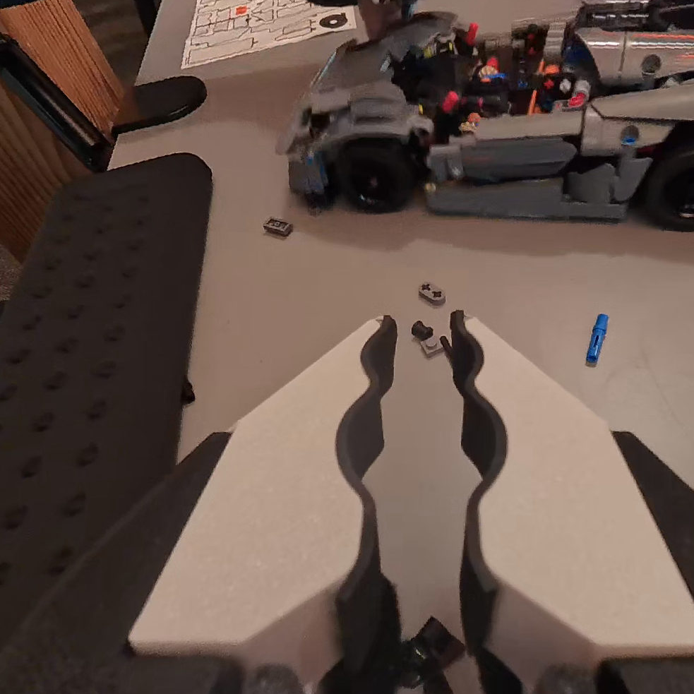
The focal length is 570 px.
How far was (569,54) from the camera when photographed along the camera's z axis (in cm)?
26.3

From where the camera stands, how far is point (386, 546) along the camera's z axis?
0.670 ft

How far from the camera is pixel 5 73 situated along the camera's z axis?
514 millimetres

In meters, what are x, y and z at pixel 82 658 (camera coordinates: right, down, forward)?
(-0.028, 0.034, 0.064)

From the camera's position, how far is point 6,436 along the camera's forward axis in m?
0.261

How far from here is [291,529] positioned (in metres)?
0.077

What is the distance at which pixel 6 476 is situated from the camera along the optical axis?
0.247 meters

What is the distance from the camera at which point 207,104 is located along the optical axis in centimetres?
46.0

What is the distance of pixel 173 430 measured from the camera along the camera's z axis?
25.9cm

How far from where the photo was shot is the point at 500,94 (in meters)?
0.281
